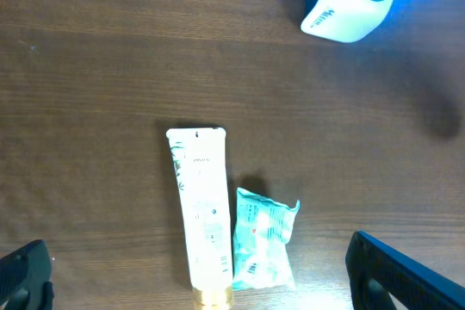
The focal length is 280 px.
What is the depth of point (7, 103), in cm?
33.1
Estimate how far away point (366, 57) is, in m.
0.397
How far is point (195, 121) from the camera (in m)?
0.361
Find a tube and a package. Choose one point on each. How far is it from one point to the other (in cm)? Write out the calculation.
Tube: pixel (197, 143), depth ≈ 34.1 cm
Package: pixel (263, 271), depth ≈ 34.1 cm
Gap in the image plane ≈ 17.6 cm
Depth gap = 34.1 - 34.1 = 0.0 cm
Distance = sqrt(gap in the image plane^2 + depth gap^2) = sqrt(17.6^2 + 0.0^2) = 17.6 cm
